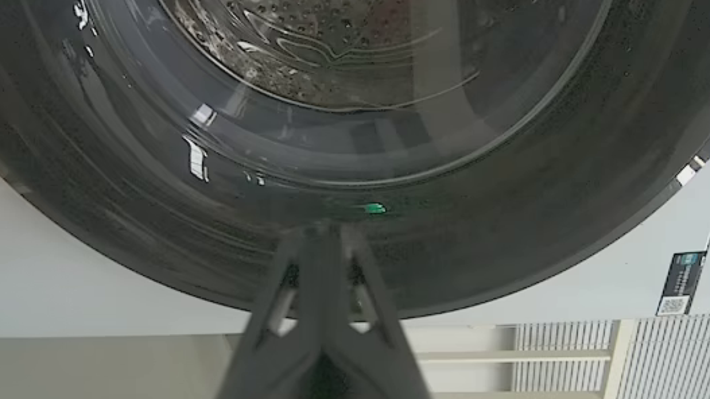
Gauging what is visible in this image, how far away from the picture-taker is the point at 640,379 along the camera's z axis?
1.831 meters

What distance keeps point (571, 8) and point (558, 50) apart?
0.026m

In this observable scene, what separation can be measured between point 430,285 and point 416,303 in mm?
15

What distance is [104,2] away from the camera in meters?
0.397

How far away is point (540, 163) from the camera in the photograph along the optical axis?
413 mm

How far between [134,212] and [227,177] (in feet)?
0.221

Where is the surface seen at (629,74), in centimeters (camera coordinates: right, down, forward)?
(15.5, -7.0, 36.7)

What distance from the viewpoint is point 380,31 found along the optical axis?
16.59 inches

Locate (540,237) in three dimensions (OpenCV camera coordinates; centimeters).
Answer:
(11.9, 2.5, 42.1)

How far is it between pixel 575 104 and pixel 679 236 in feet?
0.534

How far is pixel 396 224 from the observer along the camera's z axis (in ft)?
1.489

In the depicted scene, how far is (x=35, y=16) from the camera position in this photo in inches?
14.48

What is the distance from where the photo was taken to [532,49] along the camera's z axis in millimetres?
397

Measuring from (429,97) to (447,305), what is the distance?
139 millimetres

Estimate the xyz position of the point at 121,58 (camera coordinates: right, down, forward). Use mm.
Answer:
(-152, -92, 419)

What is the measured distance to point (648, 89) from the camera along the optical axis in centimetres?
36.4

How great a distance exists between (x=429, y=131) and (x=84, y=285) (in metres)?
0.275

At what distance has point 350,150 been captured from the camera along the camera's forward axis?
1.503 feet
